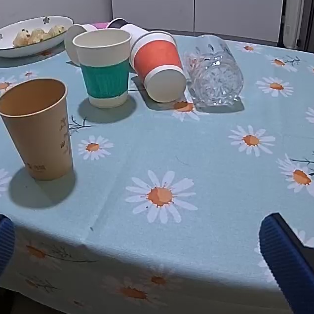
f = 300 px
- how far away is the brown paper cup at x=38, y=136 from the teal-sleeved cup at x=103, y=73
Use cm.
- Roughly 14.0 centimetres.
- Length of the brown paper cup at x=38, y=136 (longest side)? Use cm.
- 10.4 centimetres, roughly.
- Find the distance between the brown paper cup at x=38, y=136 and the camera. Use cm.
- The depth is 26.5 centimetres.
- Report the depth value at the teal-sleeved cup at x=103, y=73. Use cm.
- I'd estimate 37.3 centimetres.
